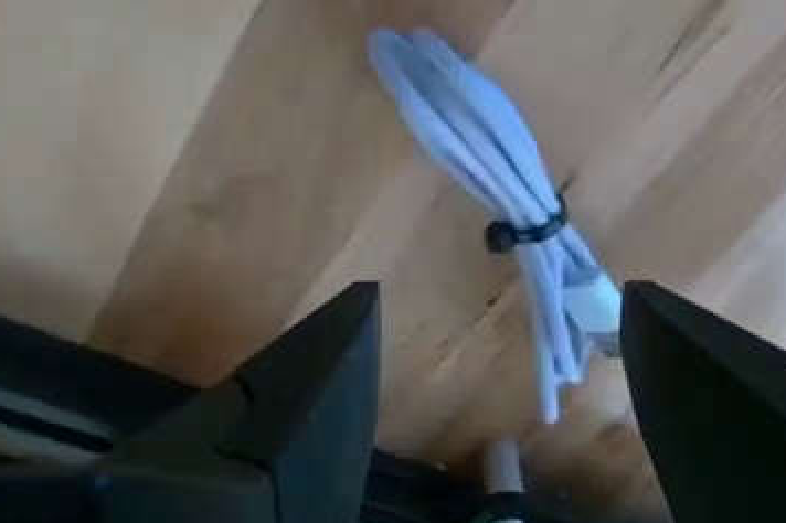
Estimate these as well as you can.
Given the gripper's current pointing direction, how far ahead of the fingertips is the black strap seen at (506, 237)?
5.3 cm
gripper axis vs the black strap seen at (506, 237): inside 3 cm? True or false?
true
